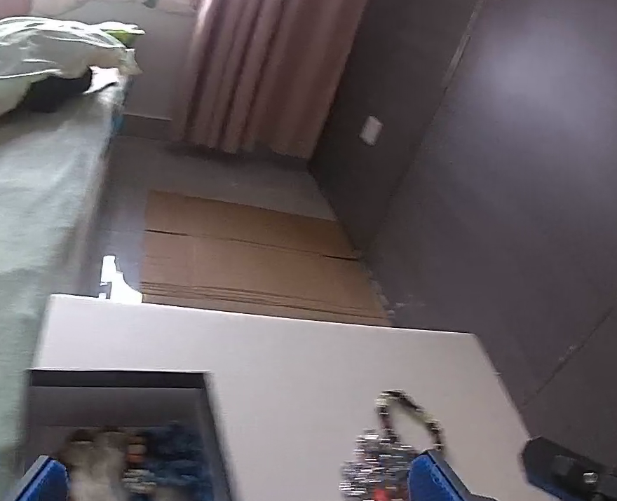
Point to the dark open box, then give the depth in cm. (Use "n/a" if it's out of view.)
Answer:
127,483, 18.0 cm
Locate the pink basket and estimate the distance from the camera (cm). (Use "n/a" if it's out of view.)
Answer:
n/a
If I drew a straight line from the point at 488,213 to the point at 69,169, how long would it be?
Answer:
85.8 cm
